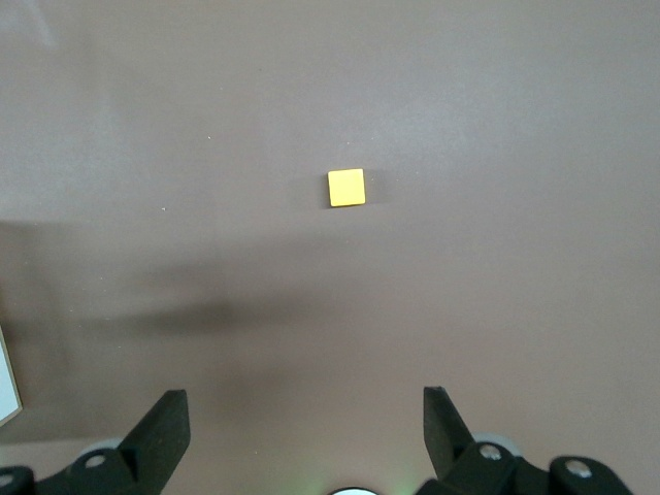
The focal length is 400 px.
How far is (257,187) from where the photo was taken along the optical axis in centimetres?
62.6

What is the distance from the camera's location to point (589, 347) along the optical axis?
64.5cm

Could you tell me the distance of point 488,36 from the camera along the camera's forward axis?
1.866 ft

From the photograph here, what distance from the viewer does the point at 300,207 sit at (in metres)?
0.629

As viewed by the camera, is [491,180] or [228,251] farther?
[228,251]

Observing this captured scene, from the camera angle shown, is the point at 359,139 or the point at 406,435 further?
the point at 406,435

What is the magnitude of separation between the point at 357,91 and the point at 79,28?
16.89 inches

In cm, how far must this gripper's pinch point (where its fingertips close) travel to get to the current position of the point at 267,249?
49.3

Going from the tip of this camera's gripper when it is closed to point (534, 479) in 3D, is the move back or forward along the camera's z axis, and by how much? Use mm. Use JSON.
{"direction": "back", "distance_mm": 64}

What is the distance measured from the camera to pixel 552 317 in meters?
0.640

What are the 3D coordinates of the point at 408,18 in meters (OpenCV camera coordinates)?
(0.110, -0.333, 0.570)

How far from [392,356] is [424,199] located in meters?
0.264

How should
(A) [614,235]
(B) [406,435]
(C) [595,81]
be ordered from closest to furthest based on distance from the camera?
(C) [595,81] < (A) [614,235] < (B) [406,435]

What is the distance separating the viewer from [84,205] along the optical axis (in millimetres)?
645

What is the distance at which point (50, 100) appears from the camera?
61.7cm

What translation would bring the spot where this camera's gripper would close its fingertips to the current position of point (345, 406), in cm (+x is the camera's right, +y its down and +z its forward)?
(3.4, 21.3, 52.3)

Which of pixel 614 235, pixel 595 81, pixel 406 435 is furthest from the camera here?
pixel 406 435

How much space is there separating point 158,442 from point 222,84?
58.0 cm

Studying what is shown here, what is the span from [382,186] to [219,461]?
56.9 cm

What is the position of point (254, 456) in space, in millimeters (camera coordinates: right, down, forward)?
(-141, 373, 714)

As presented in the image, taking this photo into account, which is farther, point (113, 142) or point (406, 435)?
point (406, 435)

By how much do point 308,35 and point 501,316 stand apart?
0.526m

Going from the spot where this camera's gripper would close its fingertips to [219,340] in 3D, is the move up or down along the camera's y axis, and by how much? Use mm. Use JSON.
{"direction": "down", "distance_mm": 96}

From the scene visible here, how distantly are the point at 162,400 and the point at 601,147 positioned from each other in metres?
0.675

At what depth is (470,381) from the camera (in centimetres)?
66.7

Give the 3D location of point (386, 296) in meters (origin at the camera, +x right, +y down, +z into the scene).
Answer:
(0.087, 0.077, 0.648)

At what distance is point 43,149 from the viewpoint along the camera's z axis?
63.2cm
